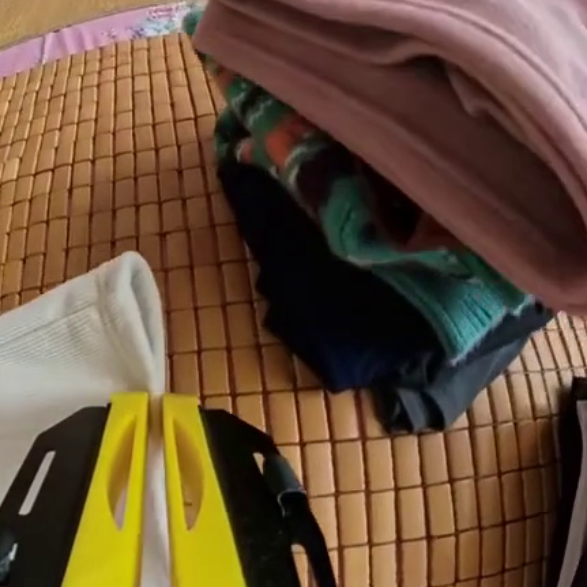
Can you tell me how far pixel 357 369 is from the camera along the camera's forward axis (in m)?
0.345

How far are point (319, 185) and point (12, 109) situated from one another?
625 millimetres

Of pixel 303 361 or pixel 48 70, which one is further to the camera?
pixel 48 70

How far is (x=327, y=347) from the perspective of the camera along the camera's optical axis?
344 millimetres

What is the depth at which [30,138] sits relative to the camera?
0.507 meters

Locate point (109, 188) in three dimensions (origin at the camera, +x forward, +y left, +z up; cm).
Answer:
(46.4, 22.9, 14.9)

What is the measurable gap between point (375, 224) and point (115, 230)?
31.8cm

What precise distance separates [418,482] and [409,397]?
87mm

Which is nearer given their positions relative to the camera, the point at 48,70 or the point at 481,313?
the point at 481,313

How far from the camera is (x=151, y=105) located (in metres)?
0.553

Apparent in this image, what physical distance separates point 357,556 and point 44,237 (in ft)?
1.689

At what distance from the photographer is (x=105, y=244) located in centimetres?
42.6

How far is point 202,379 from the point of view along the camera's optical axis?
0.364 meters

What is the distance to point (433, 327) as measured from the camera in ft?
1.041

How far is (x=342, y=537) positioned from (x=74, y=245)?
0.444m

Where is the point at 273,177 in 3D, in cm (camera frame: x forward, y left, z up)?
(41.8, 1.7, 12.4)

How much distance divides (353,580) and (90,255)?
0.457 m

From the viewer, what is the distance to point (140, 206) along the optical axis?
459 mm

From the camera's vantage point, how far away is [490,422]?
38.8 centimetres

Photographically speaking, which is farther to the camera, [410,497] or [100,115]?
[100,115]

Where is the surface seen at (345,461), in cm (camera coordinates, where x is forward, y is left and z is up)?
(34.8, -5.6, -15.3)
